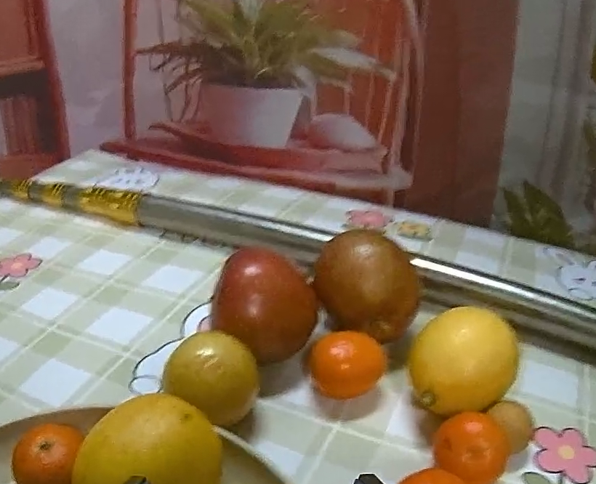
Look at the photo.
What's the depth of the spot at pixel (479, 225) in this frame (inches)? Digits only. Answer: 27.1
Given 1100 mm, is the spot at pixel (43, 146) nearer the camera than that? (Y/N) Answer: Y
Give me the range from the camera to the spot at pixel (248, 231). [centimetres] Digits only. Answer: 40.8
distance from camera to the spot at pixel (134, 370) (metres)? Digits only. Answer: 0.293
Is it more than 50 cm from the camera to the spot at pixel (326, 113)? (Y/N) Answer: Y
